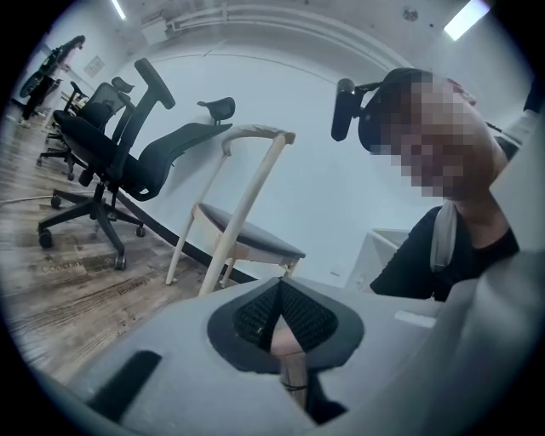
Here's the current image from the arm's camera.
What's the camera's distance to pixel <215, 159>? Answer in a sentence.
The camera is 856 millimetres from pixel <215, 159>.
Which is farther out, pixel <387, 249> or pixel <259, 168>? Tell me briefly.
Looks like pixel <387, 249>.
Please determine how far apart pixel <259, 168> and pixel <335, 224> are. Tell me briefly.
Close to 794 millimetres.
In this photo, does pixel <360, 195> lie less than 400 millimetres from the point the shot was taken from?
Nope
Quick one: depth of pixel <224, 205>? Tell me briefly.
Depth: 845 millimetres.
Pixel <387, 249> to pixel <215, 159>, how far? Tell me briefly.
Roughly 1597 millimetres.
Guess how far pixel <335, 224> is from the lens. Tell me briefly.
887 millimetres or so.
